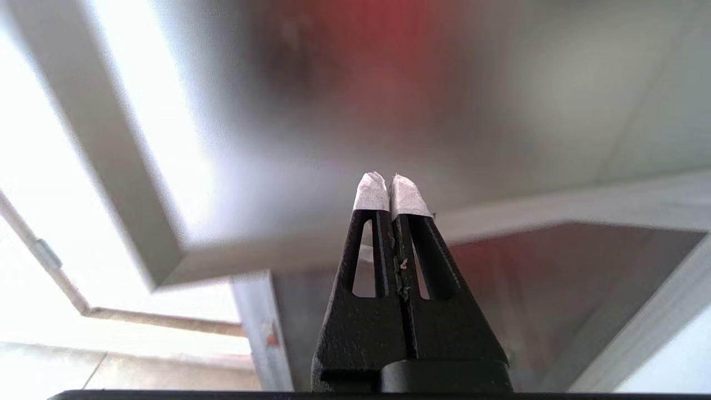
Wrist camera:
Question: How far does the spot at pixel [39, 264] lie from the point of view of this shot?
Answer: Approximately 93.4 cm

Question: In the actual world, the spot at pixel [83, 283] is how far from the spot at pixel [55, 290]?
Answer: Approximately 7.0 cm

Question: Estimate the distance between the camera and the spot at pixel [33, 159].
Answer: Approximately 73.7 cm

Question: Give me the range from the camera to the spot at pixel [125, 376].
Answer: Approximately 112.1 cm

Question: The spot at pixel [83, 283] and the spot at pixel [278, 341]: which of them is farther from the lens?
Answer: The spot at pixel [83, 283]

Question: If I'm looking through this camera, how far away is the spot at pixel [139, 306]?
Answer: Approximately 105.6 cm

